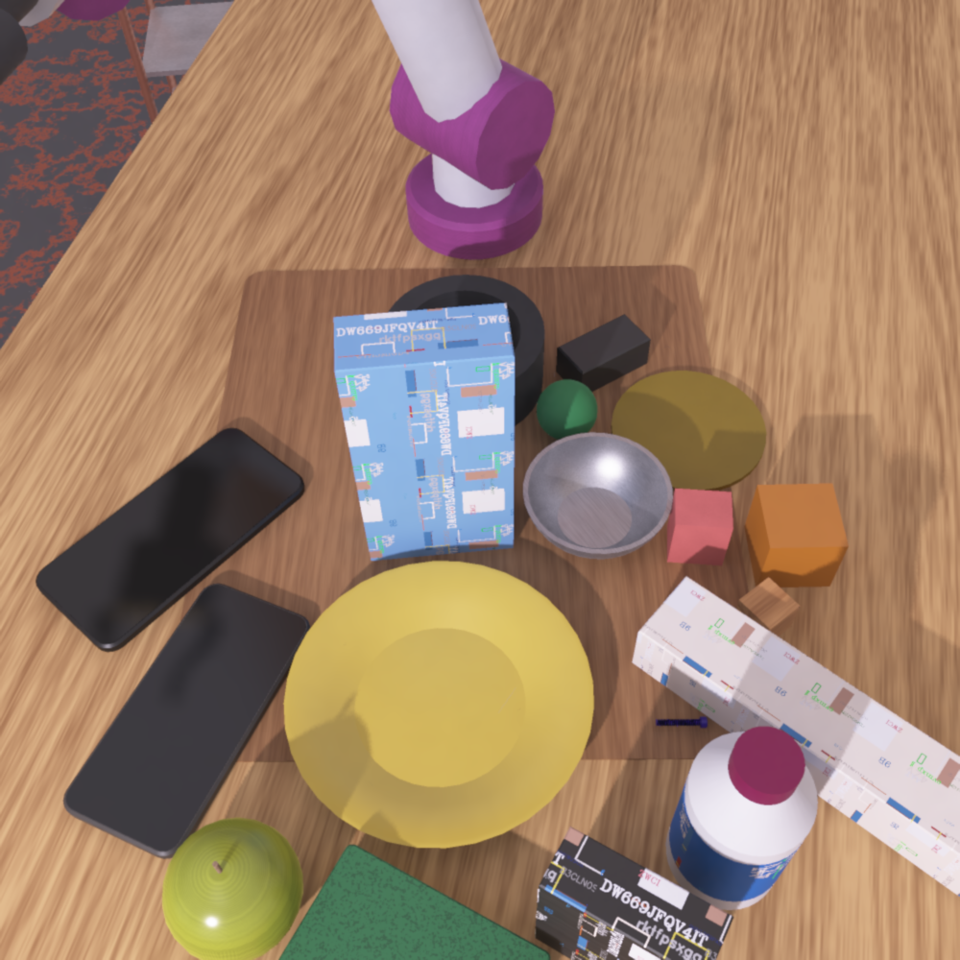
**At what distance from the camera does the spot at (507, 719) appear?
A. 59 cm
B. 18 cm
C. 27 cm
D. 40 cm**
A.

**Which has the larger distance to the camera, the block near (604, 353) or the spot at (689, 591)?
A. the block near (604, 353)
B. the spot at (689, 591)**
A.

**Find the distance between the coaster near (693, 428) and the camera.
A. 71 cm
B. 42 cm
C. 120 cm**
A.

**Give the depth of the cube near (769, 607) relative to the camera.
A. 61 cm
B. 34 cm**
A.

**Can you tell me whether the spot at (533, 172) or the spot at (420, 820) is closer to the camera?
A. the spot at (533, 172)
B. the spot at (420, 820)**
B.

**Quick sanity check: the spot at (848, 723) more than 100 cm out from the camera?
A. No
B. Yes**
A.

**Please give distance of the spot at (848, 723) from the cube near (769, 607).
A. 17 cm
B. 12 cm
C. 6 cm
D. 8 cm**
D.

